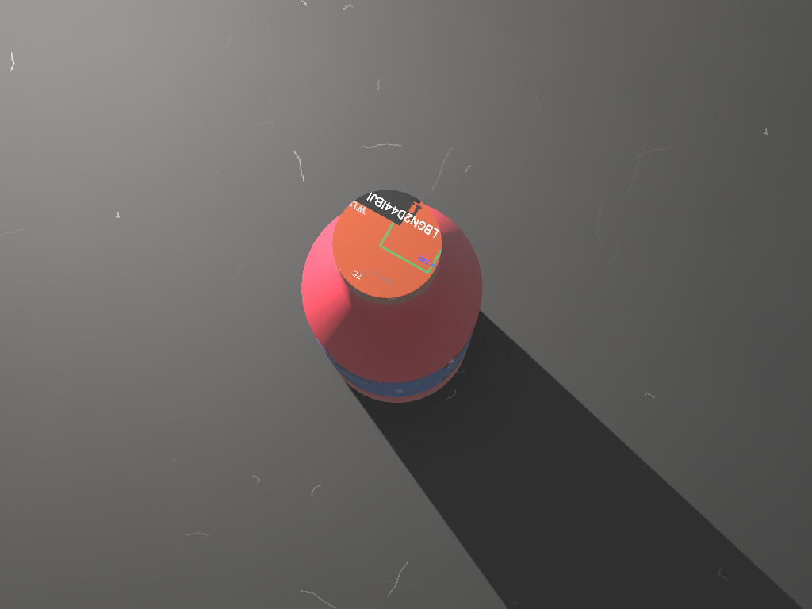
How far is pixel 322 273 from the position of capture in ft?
1.684

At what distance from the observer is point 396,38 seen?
0.687 meters

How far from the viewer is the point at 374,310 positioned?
0.475 meters

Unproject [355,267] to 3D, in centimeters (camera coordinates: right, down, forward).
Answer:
(-1.4, -1.0, 44.2)

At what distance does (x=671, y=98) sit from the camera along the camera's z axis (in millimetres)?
683

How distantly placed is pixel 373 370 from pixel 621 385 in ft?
0.568

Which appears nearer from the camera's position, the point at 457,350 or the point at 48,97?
the point at 457,350

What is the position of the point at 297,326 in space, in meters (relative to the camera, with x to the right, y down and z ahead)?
(-0.045, 0.009, 0.673)

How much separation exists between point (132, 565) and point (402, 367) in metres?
0.196

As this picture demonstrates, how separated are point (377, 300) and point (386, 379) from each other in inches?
3.75

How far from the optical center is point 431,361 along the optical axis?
52.7cm

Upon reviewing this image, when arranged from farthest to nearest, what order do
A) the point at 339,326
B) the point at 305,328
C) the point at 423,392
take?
1. the point at 305,328
2. the point at 423,392
3. the point at 339,326

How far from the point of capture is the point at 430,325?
0.505 meters

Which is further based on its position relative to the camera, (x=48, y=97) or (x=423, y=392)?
(x=48, y=97)

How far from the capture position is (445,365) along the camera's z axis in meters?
0.553

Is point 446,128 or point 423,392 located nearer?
point 423,392

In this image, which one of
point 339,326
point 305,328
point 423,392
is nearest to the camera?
point 339,326

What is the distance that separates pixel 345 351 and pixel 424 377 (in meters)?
0.041

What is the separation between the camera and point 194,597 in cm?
66.0

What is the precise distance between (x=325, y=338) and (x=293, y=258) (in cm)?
15.3

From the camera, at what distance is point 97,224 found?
0.679 metres

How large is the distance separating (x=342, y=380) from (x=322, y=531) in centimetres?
6.3

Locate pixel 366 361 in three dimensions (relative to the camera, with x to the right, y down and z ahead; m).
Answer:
(-0.013, 0.018, 0.523)
